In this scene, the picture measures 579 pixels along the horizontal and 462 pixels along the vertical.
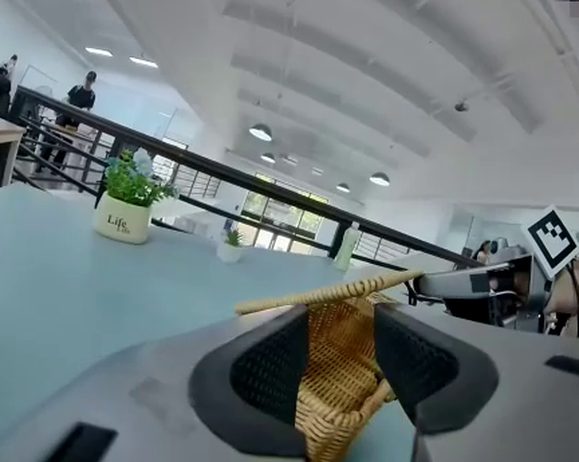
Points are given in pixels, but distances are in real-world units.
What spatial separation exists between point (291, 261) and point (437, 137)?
15.776ft

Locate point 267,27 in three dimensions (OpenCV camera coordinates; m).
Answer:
(-0.600, -3.378, 2.514)

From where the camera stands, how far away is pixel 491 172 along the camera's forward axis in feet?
8.247

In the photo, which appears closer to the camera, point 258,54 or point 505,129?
point 505,129

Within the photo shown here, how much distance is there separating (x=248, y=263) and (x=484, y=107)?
4119 mm

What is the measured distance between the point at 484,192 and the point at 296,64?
4.532 meters

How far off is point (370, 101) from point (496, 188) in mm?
3126

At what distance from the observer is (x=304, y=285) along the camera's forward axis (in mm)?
543

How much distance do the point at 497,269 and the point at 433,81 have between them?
383.6 centimetres

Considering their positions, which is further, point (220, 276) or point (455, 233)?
point (455, 233)

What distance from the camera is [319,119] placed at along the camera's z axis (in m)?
4.851

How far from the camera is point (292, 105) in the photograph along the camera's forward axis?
4.628 meters

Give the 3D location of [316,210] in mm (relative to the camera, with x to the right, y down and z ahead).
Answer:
(146, -108, 1085)

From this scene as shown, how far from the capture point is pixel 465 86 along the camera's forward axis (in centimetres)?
188.2

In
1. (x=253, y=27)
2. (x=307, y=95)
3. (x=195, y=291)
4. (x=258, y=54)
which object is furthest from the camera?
(x=307, y=95)

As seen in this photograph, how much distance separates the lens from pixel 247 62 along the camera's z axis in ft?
11.990

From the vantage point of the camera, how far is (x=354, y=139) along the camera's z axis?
200.69 inches

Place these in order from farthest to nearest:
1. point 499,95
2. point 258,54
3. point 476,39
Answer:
point 258,54
point 499,95
point 476,39

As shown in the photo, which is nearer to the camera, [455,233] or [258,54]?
[258,54]

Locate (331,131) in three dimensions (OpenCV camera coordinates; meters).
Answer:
(1.090, -2.768, 5.129)

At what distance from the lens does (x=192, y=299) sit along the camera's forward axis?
319mm

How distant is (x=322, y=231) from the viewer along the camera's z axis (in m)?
7.187

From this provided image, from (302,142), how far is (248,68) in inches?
106.66
